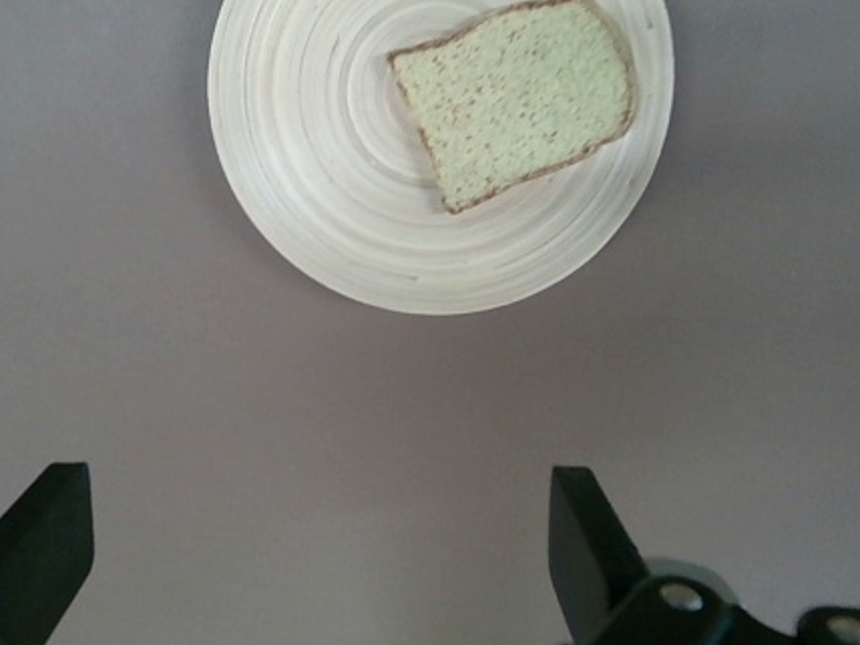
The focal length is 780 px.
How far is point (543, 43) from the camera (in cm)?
50.1
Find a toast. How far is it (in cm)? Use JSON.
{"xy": [517, 101], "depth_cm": 51.2}
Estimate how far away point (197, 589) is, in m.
0.640
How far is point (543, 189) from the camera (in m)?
0.537
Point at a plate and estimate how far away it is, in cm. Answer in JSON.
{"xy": [322, 131], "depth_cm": 53.6}
